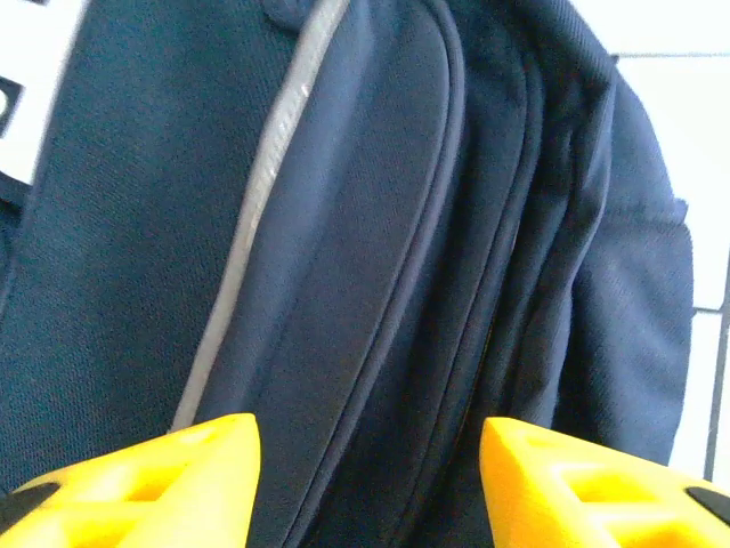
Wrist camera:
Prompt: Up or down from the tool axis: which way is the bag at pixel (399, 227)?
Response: Up.

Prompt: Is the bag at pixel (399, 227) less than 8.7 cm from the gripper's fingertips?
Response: Yes.

